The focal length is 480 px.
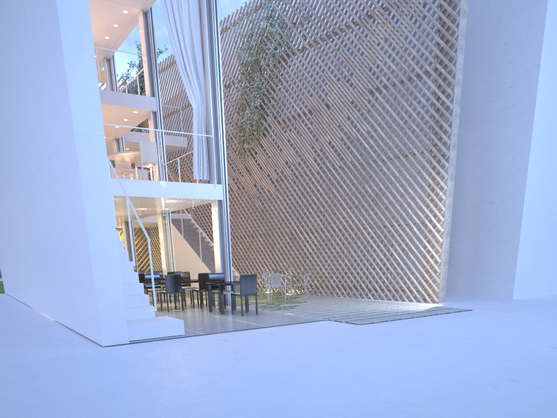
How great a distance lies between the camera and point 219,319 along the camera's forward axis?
478 cm

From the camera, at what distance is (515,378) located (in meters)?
2.26

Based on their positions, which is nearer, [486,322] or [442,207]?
[486,322]

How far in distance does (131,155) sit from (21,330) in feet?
8.14

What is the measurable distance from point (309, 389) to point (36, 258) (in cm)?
445

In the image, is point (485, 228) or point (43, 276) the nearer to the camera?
point (43, 276)

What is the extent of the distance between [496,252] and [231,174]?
459 centimetres

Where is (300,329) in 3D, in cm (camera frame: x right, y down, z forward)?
(18, 95, 402)

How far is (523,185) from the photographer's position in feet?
20.2

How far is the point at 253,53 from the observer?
8679mm

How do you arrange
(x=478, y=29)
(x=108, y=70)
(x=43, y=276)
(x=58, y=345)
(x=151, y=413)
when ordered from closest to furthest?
(x=151, y=413)
(x=58, y=345)
(x=43, y=276)
(x=478, y=29)
(x=108, y=70)

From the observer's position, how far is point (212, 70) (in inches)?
250

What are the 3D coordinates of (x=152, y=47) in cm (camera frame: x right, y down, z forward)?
(-171, -202, 791)

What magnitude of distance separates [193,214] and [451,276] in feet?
17.0

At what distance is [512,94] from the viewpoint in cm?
647

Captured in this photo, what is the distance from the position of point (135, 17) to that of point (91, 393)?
6853mm

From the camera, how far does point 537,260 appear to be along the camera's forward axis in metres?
6.30

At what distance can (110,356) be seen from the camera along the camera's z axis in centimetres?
306

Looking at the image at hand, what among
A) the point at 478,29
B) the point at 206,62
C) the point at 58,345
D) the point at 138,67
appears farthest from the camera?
the point at 138,67

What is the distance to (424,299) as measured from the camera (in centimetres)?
598

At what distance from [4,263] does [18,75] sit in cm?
503

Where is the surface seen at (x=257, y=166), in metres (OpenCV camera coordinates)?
(-0.33, -0.61, 8.50)

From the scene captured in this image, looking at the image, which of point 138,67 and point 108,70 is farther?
point 138,67
